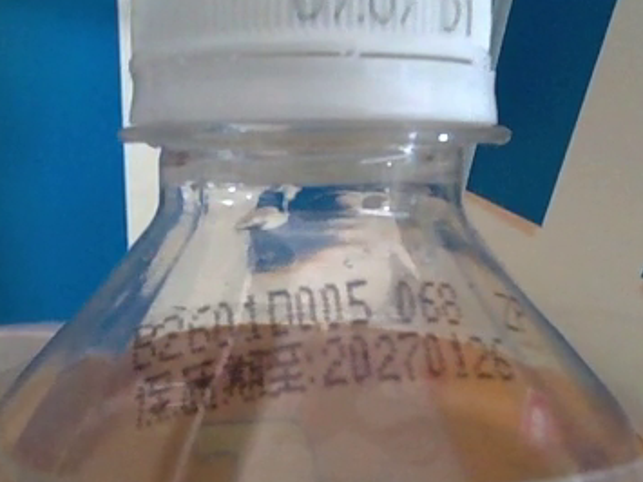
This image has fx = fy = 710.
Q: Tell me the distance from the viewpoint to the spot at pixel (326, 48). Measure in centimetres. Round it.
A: 7 cm
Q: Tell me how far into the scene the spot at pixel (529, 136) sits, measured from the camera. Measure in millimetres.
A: 736 mm
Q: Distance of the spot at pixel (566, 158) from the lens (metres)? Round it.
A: 0.72 m
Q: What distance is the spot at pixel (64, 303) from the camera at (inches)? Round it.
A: 20 in
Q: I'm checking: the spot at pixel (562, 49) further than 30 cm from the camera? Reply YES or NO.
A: YES
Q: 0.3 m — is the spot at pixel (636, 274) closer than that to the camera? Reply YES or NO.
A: NO
